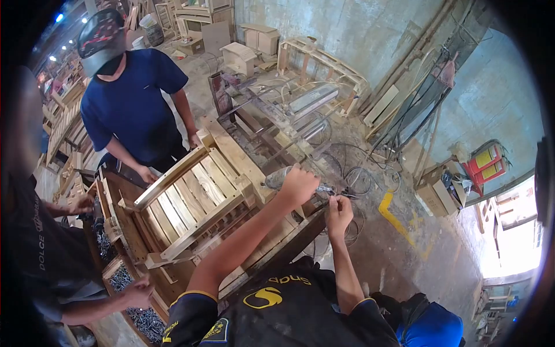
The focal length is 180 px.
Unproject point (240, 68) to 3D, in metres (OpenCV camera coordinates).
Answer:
(-0.530, -1.629, 2.131)

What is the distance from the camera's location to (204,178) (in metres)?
0.690

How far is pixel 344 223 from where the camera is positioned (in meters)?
0.461

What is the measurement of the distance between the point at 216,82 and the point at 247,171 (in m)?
0.564

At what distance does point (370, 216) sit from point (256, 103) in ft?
5.215

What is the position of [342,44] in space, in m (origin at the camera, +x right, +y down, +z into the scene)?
(0.707, -1.480, 1.391)

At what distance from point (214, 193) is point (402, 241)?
1980mm

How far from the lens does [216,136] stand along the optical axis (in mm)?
627

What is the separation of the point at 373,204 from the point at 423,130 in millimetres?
994

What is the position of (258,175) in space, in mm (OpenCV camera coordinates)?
(-64, -21, 592)

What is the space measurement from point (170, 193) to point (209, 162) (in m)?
0.216

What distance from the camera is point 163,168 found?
96.2 centimetres

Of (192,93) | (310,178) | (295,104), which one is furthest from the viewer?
(192,93)

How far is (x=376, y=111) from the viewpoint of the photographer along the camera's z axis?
5.607 feet

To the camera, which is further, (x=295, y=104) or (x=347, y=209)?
(x=295, y=104)

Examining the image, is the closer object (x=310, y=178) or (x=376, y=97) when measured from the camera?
(x=310, y=178)

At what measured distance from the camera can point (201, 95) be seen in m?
1.951

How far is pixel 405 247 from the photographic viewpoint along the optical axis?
153.6cm

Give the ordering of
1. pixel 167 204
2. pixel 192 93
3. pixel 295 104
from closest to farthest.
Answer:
pixel 167 204 < pixel 295 104 < pixel 192 93

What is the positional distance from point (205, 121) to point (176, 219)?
16.17 inches

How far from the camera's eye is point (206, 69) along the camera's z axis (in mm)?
2080

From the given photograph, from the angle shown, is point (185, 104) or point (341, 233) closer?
point (341, 233)

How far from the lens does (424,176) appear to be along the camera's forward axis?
1699 millimetres
